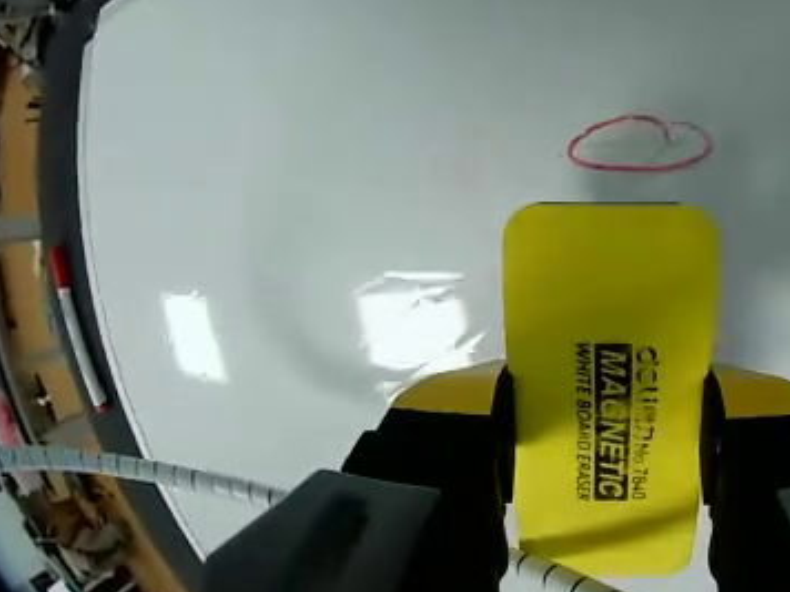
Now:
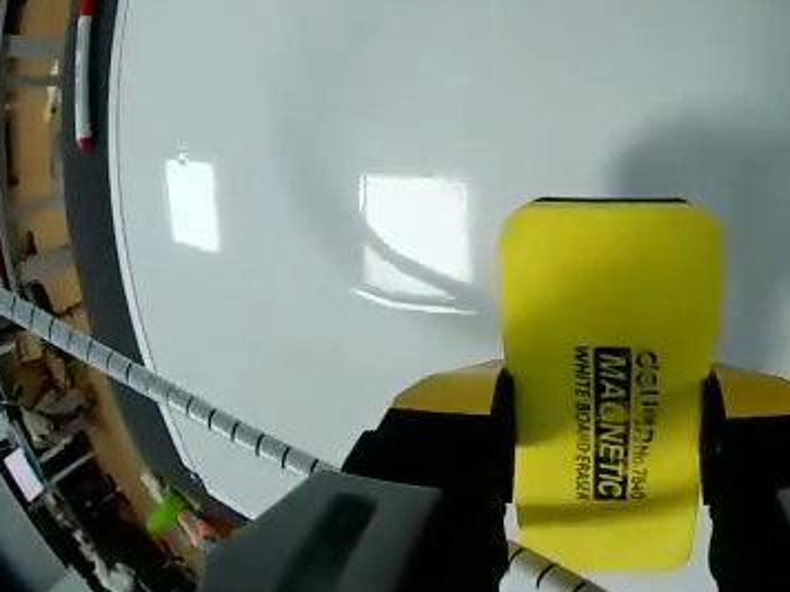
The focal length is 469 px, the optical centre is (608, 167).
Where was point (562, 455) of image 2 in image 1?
moved
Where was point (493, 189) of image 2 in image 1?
hidden
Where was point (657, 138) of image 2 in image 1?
hidden
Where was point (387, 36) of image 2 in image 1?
[354, 409]
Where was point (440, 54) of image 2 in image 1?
hidden
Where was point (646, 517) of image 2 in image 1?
moved
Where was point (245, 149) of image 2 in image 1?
[266, 468]
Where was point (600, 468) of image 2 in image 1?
moved
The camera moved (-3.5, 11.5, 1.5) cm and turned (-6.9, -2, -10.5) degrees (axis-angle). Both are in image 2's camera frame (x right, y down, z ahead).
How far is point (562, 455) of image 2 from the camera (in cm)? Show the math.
In image 1: it moved, so can't triangulate
Depth ≈ 9.1 cm
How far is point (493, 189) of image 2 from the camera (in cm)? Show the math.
In image 1: hidden, so can't triangulate
Depth ≈ 16.6 cm
